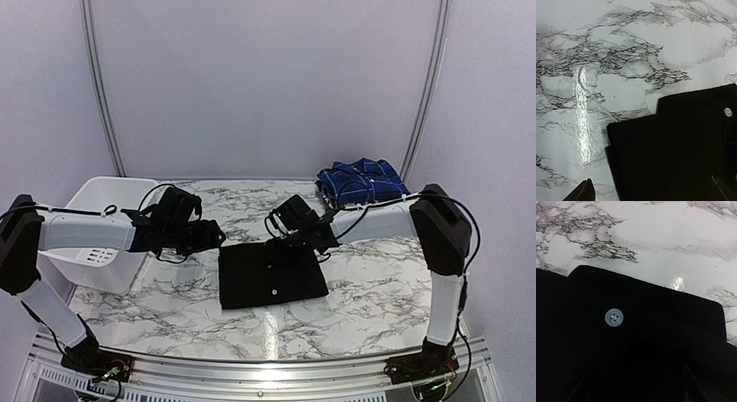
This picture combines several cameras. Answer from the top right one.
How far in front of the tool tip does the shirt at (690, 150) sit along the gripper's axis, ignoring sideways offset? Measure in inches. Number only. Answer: 3.6
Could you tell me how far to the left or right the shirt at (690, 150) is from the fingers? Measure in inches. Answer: right 1.7
